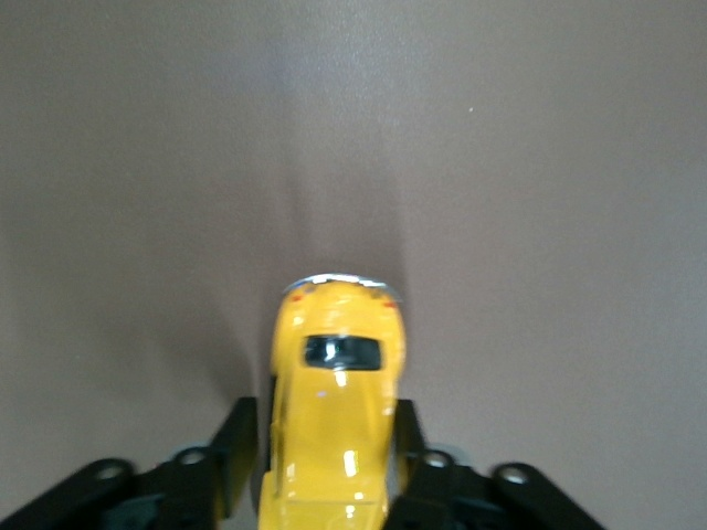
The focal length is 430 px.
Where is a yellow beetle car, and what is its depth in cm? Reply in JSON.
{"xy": [337, 363], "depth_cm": 13.1}
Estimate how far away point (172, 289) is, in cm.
15.3
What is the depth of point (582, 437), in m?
0.179
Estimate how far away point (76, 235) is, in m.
0.148
